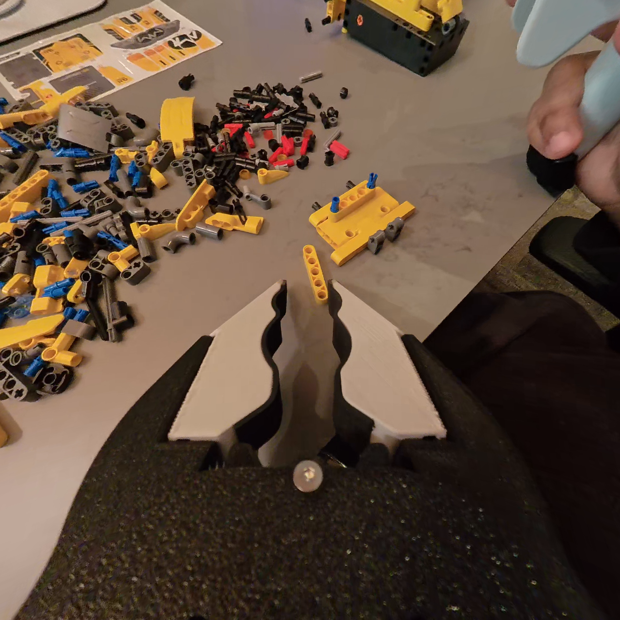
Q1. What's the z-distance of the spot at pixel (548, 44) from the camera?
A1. 126 mm.

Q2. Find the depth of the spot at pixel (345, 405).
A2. 71 mm.

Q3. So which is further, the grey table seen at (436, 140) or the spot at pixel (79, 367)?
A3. The grey table seen at (436, 140).

